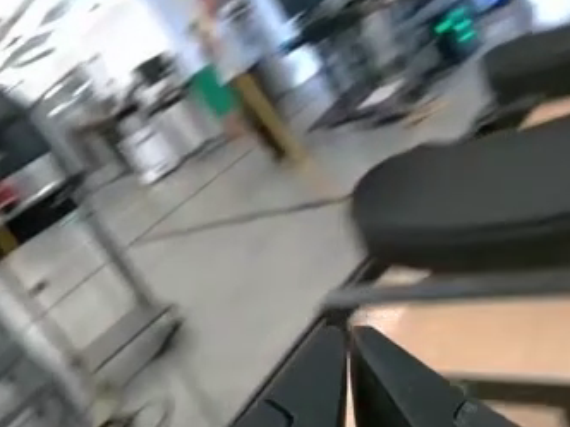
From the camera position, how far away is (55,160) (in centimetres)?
233.5

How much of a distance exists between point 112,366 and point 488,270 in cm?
247.5

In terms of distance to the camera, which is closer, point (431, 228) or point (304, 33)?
point (431, 228)

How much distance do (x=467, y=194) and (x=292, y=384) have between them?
0.481 feet

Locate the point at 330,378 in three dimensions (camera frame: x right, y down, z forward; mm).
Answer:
(7, 24, 80)

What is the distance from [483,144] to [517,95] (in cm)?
11.9

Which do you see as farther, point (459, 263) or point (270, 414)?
point (459, 263)

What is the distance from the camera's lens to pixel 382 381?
0.08 m

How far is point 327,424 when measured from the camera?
6.6 cm

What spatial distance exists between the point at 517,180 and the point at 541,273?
0.125ft

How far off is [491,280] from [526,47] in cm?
22.0

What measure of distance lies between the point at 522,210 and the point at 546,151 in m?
0.04

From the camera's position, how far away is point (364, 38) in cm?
391.3

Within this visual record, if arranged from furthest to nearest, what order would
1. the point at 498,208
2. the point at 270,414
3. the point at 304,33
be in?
the point at 304,33, the point at 498,208, the point at 270,414

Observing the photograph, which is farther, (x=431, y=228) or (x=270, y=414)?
(x=431, y=228)

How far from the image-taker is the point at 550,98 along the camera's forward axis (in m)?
0.31

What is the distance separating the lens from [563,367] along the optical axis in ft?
0.49

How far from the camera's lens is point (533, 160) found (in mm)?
200

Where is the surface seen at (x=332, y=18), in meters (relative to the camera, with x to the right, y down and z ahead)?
(0.329, -1.359, 3.959)

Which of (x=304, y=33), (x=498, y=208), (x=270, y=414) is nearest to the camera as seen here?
(x=270, y=414)

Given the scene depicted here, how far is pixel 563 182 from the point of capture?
0.18m

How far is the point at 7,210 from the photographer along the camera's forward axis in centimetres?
219.6

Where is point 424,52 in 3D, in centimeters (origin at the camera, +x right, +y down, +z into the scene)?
(93.6, -107.4, 377.8)
